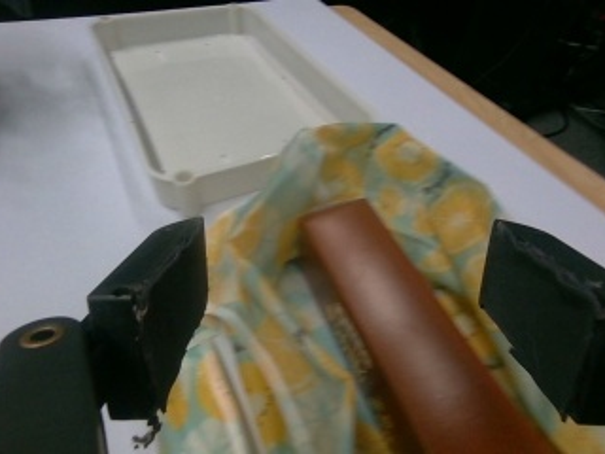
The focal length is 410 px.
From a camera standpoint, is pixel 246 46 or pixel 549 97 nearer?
pixel 246 46

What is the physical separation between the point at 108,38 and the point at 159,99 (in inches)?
5.13

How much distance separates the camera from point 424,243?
0.281 meters

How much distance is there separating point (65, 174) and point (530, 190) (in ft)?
1.374

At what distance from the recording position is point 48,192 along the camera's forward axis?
0.336 metres

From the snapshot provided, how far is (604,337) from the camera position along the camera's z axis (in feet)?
0.213

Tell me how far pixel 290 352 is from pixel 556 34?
1.601 meters

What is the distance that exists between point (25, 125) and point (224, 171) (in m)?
0.229

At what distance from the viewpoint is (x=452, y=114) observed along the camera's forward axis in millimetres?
465

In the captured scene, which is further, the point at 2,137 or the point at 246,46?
the point at 246,46

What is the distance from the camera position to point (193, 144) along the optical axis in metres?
0.389

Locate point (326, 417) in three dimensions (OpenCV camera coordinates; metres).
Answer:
(0.011, 0.092, 0.198)

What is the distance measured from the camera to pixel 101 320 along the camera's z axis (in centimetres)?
6.5

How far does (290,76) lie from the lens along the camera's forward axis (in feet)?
1.596

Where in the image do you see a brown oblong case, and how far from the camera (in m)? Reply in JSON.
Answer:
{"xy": [405, 331], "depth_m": 0.208}

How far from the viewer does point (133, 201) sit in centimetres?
33.5

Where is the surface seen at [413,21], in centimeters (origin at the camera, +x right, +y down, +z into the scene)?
(41.2, -76.3, 152.0)

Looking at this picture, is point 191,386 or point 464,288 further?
point 464,288
